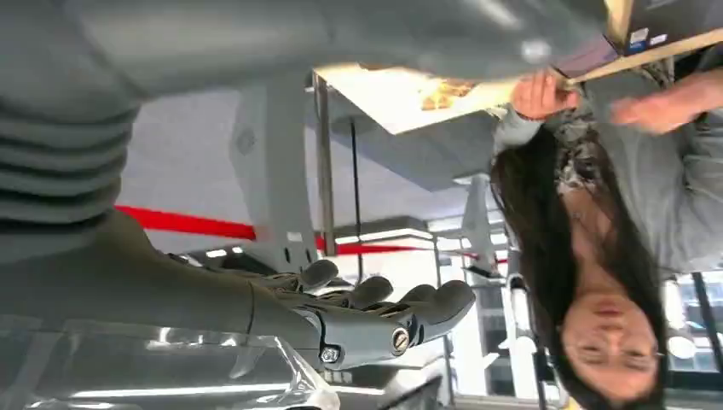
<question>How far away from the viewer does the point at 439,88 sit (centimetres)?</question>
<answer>56.9 centimetres</answer>
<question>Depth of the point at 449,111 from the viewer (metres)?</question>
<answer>0.642 metres</answer>
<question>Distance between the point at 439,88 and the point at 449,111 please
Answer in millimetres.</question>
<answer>82 millimetres</answer>
